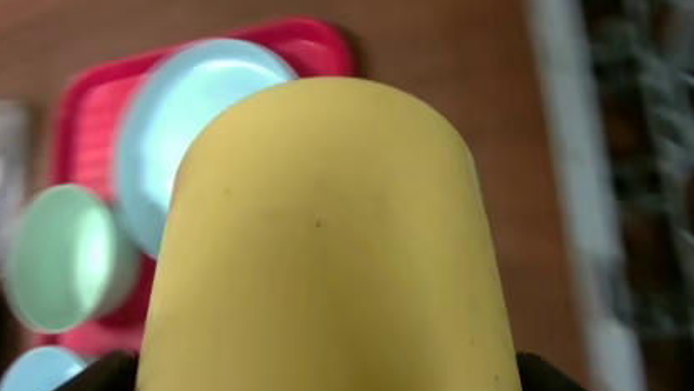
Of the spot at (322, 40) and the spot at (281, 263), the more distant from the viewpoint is the spot at (322, 40).
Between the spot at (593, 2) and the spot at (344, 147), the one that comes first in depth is the spot at (344, 147).
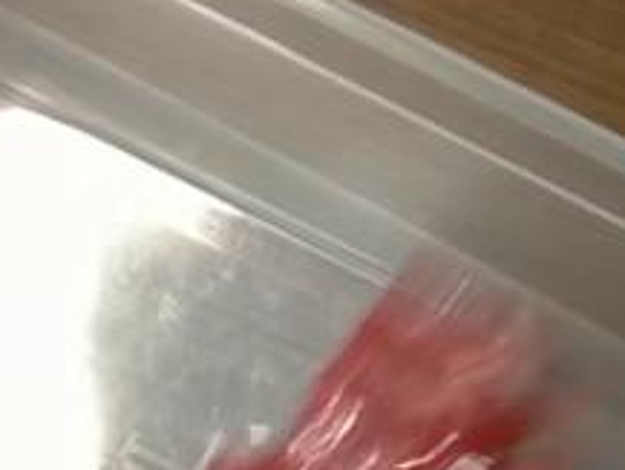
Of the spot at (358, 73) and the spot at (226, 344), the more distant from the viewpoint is the spot at (226, 344).
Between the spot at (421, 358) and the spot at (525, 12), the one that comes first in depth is the spot at (421, 358).
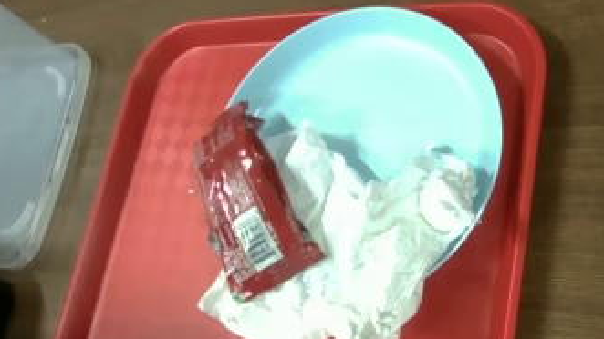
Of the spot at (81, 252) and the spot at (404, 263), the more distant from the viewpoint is the spot at (81, 252).
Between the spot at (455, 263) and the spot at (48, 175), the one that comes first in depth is the spot at (455, 263).
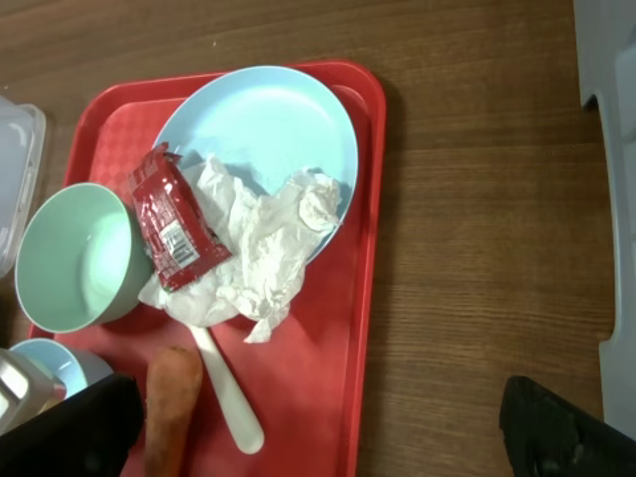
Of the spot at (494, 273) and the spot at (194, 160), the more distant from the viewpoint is the spot at (194, 160).
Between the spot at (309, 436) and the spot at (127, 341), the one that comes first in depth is the spot at (309, 436).
